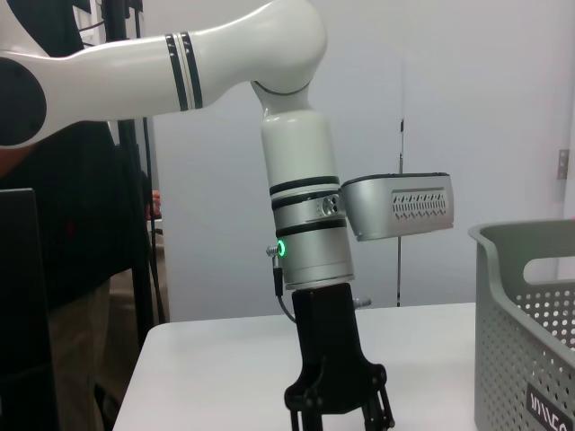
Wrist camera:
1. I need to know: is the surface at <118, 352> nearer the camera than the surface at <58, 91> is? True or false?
false
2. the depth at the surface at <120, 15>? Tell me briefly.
The surface at <120, 15> sits 42.0in from the camera.
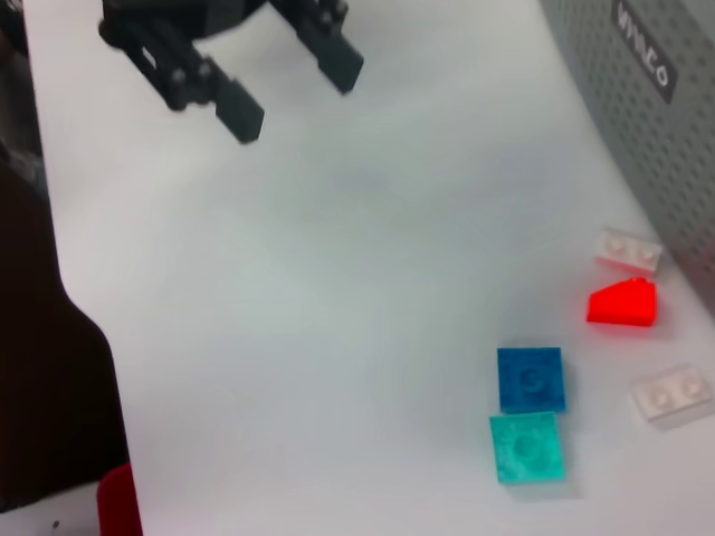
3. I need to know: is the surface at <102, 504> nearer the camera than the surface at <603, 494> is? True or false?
false
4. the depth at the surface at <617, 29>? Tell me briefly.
The surface at <617, 29> sits 12.0in from the camera.
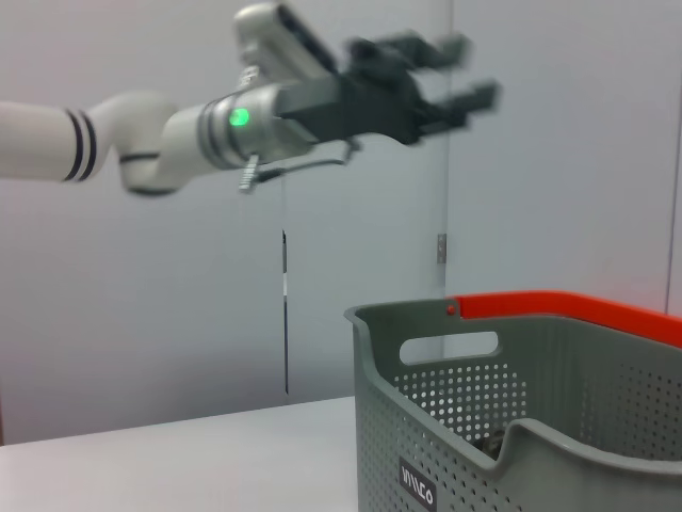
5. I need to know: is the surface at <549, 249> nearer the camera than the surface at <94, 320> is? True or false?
true
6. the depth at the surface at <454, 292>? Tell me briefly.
The surface at <454, 292> sits 37.4in from the camera.
